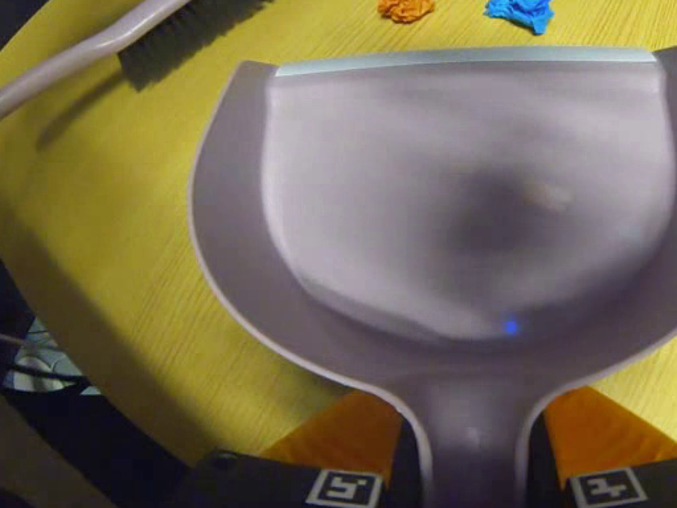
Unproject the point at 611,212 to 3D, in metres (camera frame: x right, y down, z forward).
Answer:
(0.110, -0.016, 0.145)

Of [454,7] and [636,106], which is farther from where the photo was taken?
[454,7]

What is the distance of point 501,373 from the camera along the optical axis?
127 mm

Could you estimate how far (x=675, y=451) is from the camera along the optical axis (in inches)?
2.72

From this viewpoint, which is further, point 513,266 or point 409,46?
point 409,46

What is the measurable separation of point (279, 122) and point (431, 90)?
7.6 centimetres

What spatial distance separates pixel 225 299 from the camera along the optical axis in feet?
0.462

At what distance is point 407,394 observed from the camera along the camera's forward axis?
0.122 m

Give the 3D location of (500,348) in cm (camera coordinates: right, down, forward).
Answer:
(6.0, 4.4, 15.4)

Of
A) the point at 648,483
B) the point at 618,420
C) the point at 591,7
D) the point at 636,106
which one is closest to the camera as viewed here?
the point at 648,483

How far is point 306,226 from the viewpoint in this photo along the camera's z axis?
18.9 centimetres

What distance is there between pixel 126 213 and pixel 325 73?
16.7 centimetres

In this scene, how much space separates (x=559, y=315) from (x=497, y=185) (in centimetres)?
6.7

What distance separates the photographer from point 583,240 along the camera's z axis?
0.149 m

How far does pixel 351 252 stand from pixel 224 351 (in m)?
0.096

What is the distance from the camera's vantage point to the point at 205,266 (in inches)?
5.79

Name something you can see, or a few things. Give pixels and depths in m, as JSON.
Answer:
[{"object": "orange scrap", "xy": [406, 0], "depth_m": 0.223}, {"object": "dustpan", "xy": [471, 187], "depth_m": 0.168}, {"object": "broom", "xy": [134, 35], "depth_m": 0.224}]

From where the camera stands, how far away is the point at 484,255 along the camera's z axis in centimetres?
16.4
